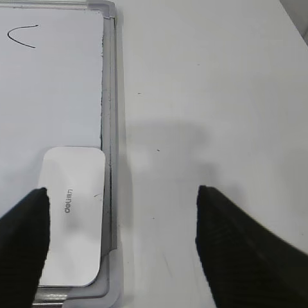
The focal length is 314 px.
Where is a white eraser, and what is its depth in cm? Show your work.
Position in the image: (76, 211)
Endpoints: (72, 146), (72, 287)
Size in pixels = 287 - 146 = 141 px
Actual size ≈ 13.8 cm
Depth = focal length × actual size / size in pixels = 314 × 13.8 / 141 = 30.7 cm
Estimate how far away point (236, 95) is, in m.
0.44
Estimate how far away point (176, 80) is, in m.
0.45
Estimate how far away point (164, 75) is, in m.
0.46
